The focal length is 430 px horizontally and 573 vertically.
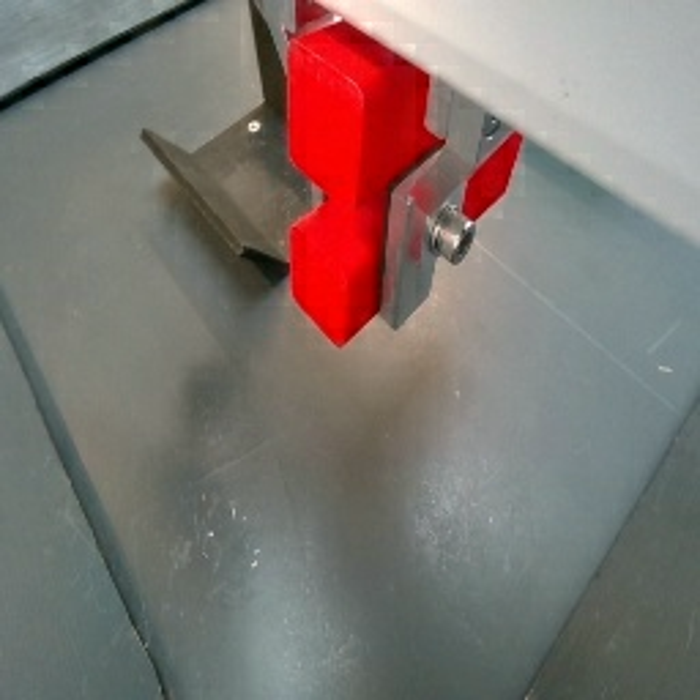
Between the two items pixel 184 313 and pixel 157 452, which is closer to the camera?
pixel 157 452

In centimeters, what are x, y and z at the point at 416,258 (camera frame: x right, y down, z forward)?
(2.1, -2.0, 12.1)

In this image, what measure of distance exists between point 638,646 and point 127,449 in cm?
23.9

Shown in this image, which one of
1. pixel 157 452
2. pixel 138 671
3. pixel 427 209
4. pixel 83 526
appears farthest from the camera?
pixel 157 452

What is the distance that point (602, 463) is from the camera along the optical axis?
214 millimetres

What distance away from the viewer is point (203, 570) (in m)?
0.200

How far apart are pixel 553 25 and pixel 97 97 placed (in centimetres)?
42.0

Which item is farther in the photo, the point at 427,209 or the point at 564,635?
the point at 564,635

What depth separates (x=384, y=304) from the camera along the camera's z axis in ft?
0.432

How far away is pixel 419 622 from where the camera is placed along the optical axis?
7.36 inches

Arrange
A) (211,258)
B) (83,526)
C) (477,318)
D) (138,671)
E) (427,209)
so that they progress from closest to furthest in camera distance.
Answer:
1. (427,209)
2. (138,671)
3. (83,526)
4. (477,318)
5. (211,258)

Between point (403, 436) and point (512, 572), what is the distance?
70 mm

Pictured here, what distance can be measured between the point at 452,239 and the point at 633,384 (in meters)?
0.182

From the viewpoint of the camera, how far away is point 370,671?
179 mm

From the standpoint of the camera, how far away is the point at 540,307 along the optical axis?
0.844ft

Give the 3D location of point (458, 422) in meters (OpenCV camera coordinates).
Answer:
(0.062, 0.028, 0.227)

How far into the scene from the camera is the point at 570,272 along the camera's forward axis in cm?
26.8

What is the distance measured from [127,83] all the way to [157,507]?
0.310 m

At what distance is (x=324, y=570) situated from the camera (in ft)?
0.649

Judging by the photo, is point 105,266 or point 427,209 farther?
point 105,266

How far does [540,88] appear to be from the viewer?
6.8cm

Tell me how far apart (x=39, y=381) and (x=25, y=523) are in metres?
0.087

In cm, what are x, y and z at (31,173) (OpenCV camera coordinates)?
(-24.4, -10.6, 33.3)
